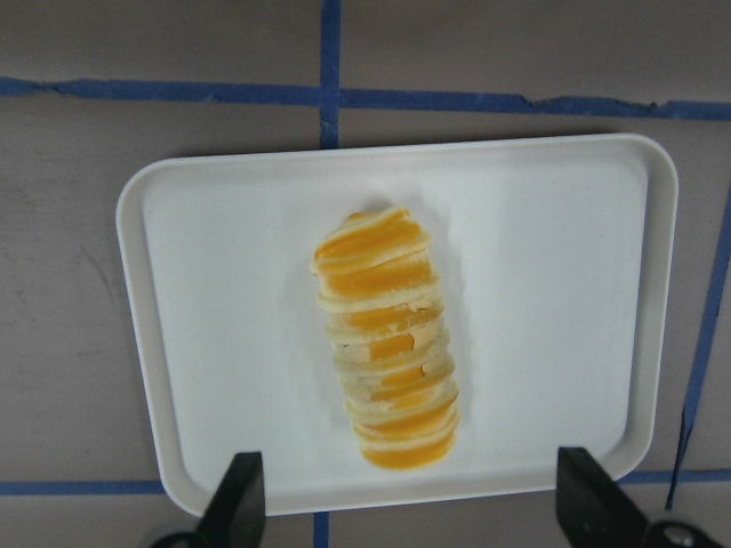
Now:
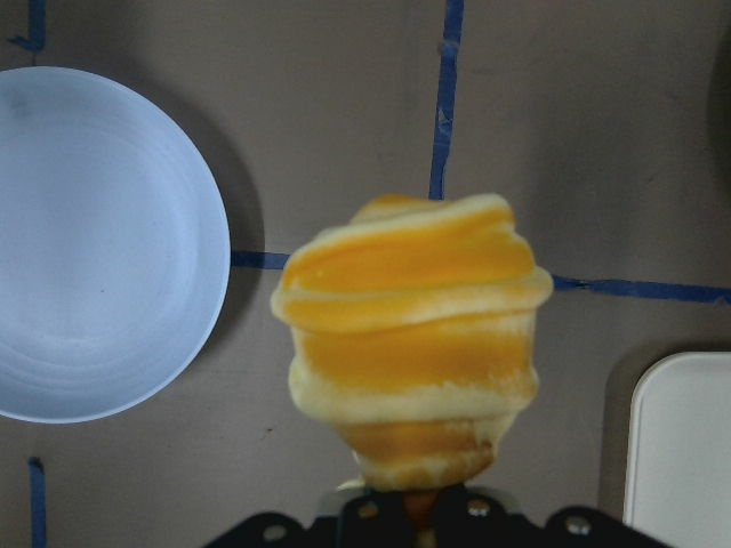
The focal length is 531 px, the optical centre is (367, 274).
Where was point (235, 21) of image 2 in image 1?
out of view
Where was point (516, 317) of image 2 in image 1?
moved
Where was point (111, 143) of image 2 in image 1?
out of view
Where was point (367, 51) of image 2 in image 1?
out of view
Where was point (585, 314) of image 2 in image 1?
[57, 125]
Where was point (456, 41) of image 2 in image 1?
out of view
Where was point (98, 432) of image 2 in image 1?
out of view
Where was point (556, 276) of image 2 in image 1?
[12, 80]
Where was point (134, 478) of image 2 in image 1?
out of view
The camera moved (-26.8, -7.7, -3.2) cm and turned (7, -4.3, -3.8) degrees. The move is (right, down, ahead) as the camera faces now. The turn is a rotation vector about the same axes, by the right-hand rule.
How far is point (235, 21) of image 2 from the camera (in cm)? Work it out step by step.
In image 1: out of view, so can't triangulate
Depth by eye ≈ 30.7 cm
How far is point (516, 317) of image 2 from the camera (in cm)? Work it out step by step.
In image 1: it moved, so can't triangulate
Depth by eye ≈ 11.1 cm
